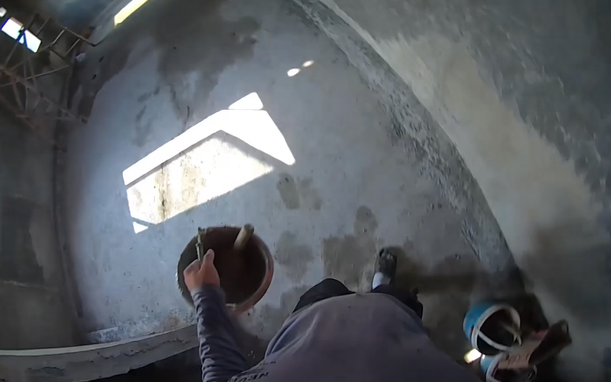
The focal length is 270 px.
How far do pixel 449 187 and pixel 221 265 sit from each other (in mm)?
1320

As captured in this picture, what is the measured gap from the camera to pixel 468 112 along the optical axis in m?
1.071

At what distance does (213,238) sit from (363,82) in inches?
57.55

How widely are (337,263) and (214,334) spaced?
1.177 m

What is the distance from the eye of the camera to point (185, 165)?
77.85 inches

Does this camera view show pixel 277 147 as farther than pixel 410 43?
Yes

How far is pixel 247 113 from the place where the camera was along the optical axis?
192.3 cm

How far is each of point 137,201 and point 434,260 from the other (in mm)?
2362

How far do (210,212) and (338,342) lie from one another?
1.644m

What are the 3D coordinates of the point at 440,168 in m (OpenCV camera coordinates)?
(0.827, -0.123, 1.472)

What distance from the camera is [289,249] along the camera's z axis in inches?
64.04

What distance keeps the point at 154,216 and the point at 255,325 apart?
1.207 meters

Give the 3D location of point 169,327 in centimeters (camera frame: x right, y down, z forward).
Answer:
(-95.6, 102.9, 157.9)

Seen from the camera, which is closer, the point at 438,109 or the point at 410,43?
the point at 410,43

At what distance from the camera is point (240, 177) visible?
1.828 meters

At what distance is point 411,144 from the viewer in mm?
1566

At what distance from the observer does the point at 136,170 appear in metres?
2.059

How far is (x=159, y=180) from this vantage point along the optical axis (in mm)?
1998

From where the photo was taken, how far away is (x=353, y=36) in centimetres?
174.7

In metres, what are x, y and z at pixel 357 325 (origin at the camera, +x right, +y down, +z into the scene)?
(0.085, 0.214, 0.380)
